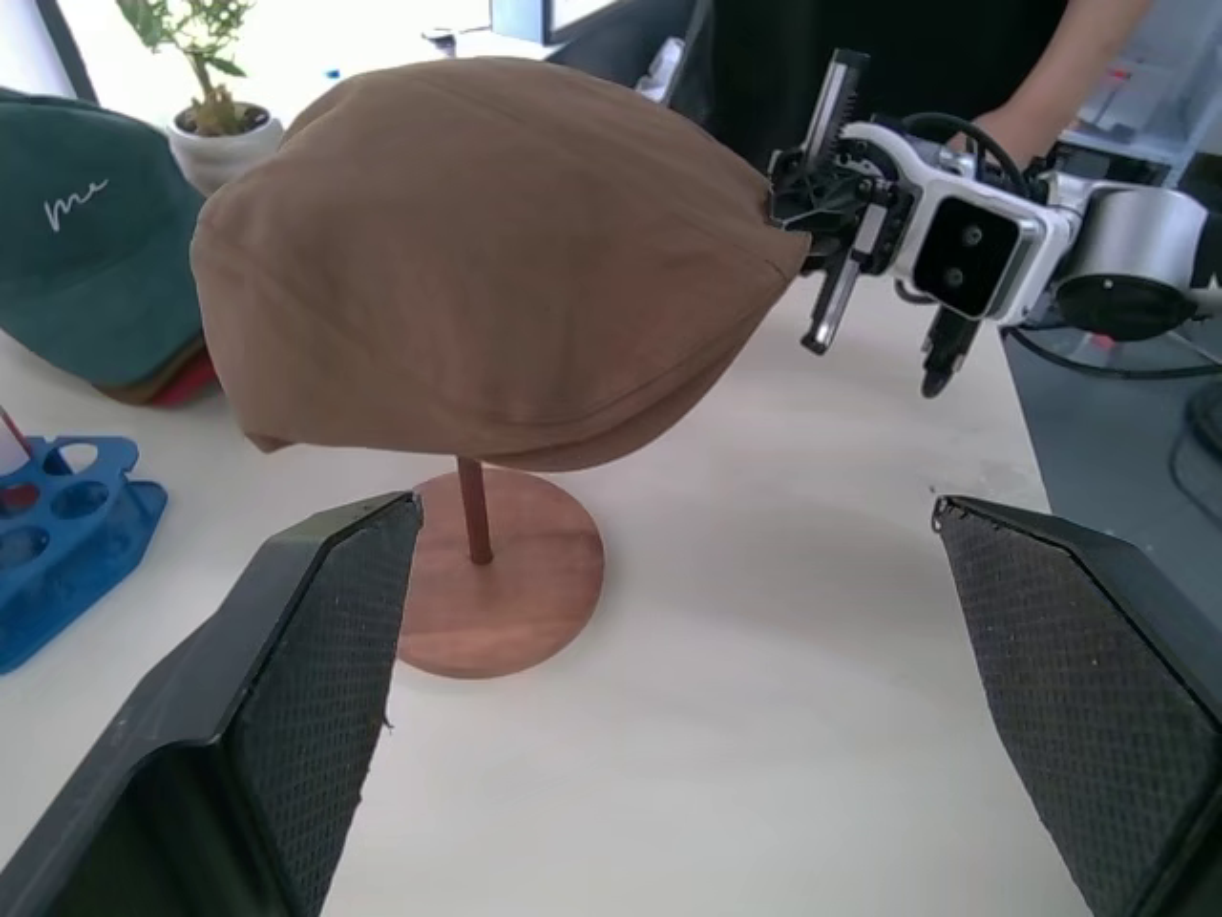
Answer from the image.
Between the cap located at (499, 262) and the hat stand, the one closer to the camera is the cap.
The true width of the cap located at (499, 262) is 193 mm.
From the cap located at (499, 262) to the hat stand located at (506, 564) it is 226 mm.
